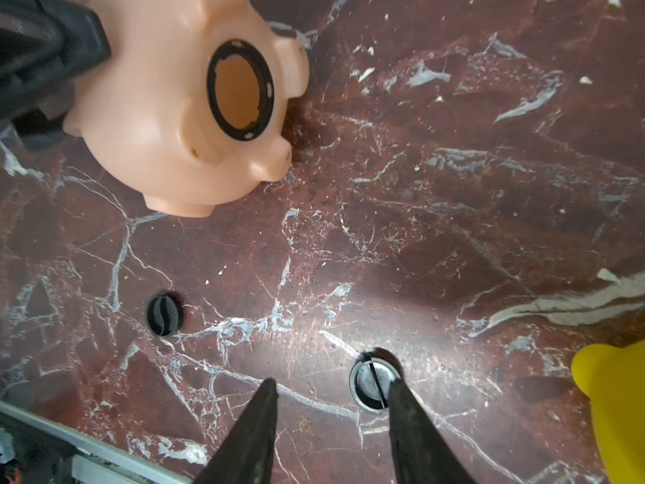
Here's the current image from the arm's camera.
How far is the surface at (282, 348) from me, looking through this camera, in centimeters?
20.9 centimeters
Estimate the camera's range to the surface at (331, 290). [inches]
7.7 inches
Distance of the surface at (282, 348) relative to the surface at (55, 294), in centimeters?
26.2 centimeters
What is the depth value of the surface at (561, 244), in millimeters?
151 millimeters
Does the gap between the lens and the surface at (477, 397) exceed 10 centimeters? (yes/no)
Yes
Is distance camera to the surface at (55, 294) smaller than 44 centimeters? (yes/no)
Yes
